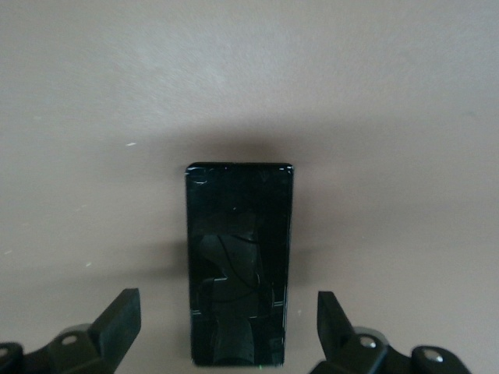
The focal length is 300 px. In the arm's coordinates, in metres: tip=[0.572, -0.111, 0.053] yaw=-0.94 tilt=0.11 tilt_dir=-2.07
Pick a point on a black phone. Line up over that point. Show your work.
Black phone: pixel (238, 202)
Where the gripper would land: (232, 261)
Error right in the picture ~ 0.005 m
Error up in the picture ~ 0.042 m
Picture right, in the arm's axes = (cos(yaw), sin(yaw)) = (cos(-0.94), sin(-0.94)) = (0.590, -0.808)
Picture up, in the arm's axes = (-sin(yaw), cos(yaw)) = (0.808, 0.590)
Move = error right * picture right + error up * picture up = 0.005 * (0.590, -0.808) + 0.042 * (0.808, 0.590) = (0.037, 0.021) m
Goal = tip + move = (0.572, -0.111) + (0.037, 0.021) = (0.609, -0.090) m
Length of the move = sqrt(0.037**2 + 0.021**2) = 0.043 m
Already lined up (within 0.02 m)? 0.043 >= 0.02, so no
